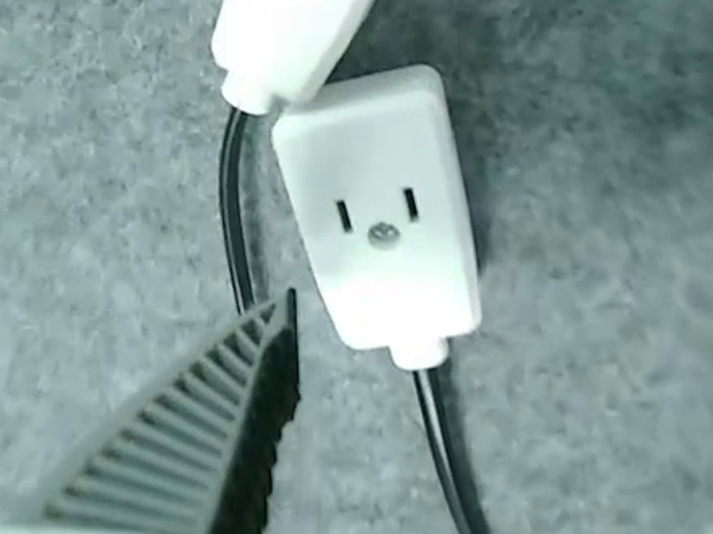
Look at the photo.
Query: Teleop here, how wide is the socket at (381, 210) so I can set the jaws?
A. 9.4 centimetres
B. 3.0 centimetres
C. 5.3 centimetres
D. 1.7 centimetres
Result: B
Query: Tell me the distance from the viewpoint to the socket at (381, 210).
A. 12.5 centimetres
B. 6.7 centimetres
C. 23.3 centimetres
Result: A
